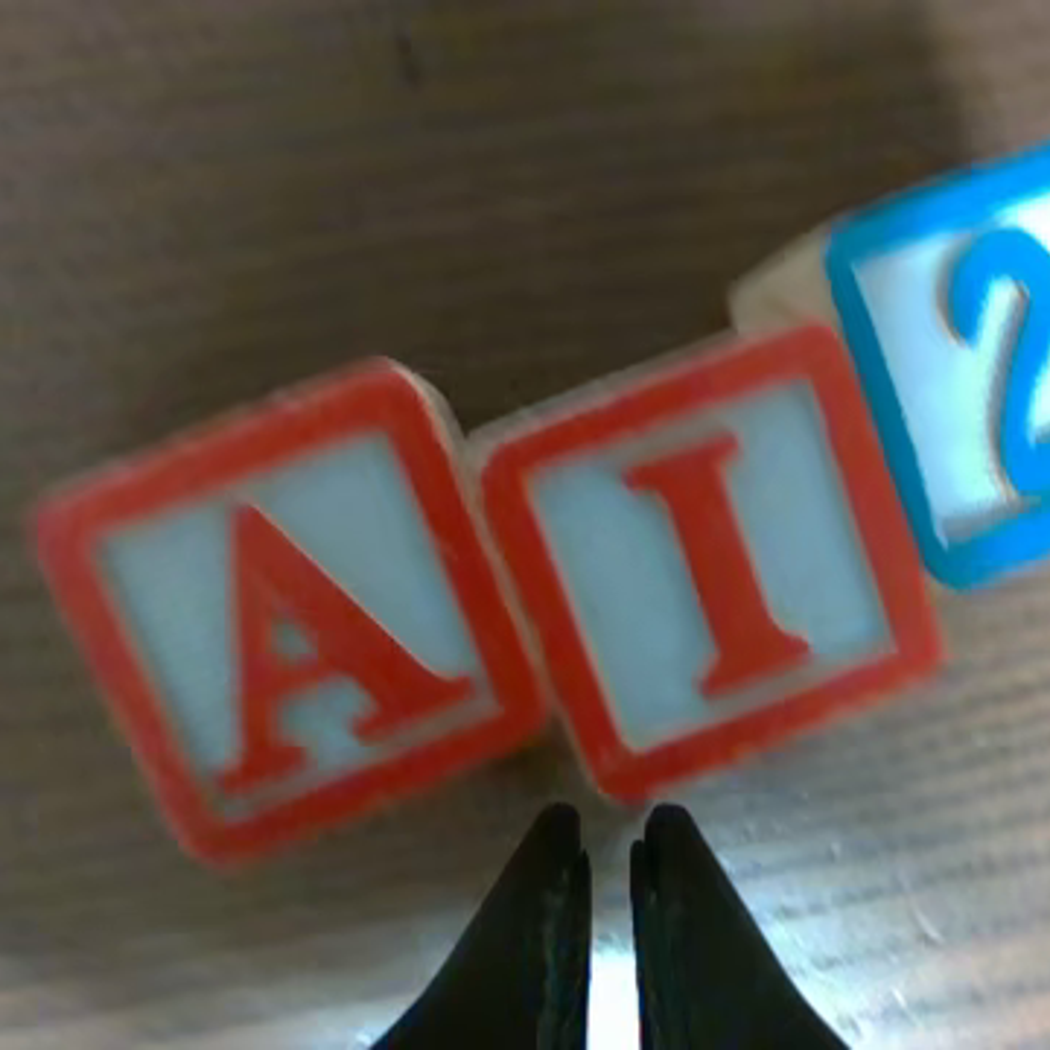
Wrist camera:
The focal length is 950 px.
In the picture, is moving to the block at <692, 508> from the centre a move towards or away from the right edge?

towards

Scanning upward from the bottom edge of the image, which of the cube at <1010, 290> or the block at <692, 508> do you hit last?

the cube

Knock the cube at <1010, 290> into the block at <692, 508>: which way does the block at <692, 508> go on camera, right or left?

left

